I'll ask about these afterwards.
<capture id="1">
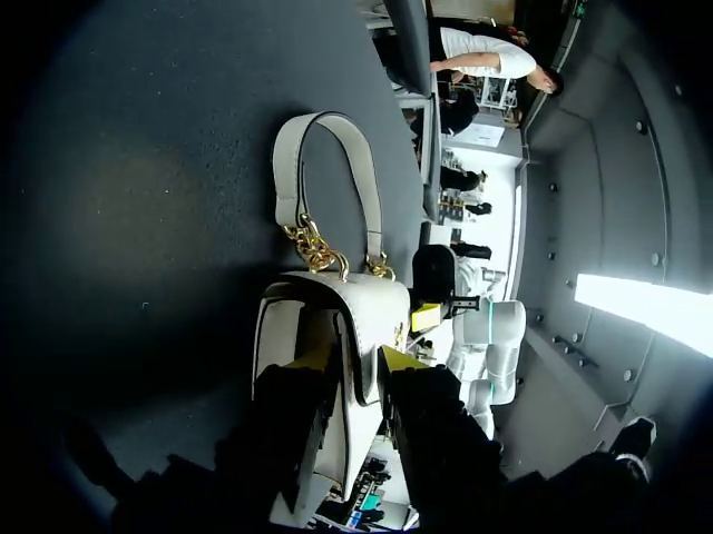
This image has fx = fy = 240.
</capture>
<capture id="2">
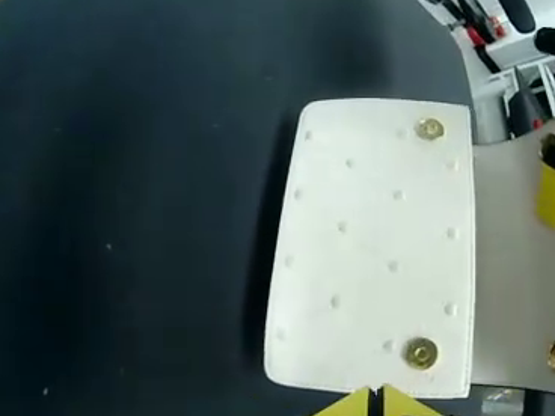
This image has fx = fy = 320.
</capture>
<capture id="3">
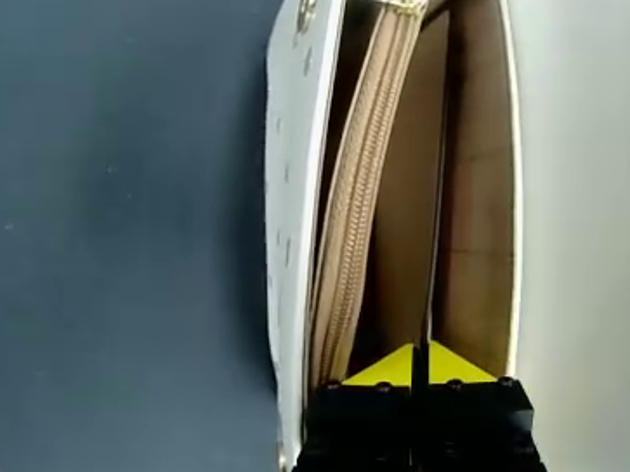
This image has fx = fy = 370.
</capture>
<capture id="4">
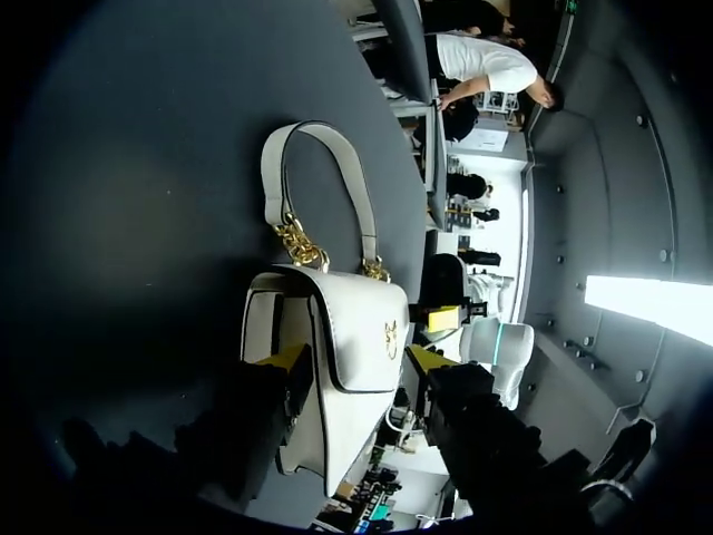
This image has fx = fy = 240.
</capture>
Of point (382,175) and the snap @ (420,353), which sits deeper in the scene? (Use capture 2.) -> Between point (382,175) and the snap @ (420,353), the greater distance from the camera belongs to point (382,175).
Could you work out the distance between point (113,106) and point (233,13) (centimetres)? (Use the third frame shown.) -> Measured in 3D, the distance from point (113,106) to point (233,13) is 8.1 centimetres.
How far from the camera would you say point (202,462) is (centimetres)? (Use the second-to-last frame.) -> The camera is separated from point (202,462) by 18.0 centimetres.
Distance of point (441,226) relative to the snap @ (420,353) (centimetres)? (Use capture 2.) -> The distance from the snap @ (420,353) to point (441,226) is 7.5 centimetres.
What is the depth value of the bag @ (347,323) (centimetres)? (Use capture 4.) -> The range from the camera to the bag @ (347,323) is 12.0 centimetres.
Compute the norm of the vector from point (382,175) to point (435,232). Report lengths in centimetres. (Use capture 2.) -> Point (435,232) lies at a distance from point (382,175) of about 5.0 centimetres.
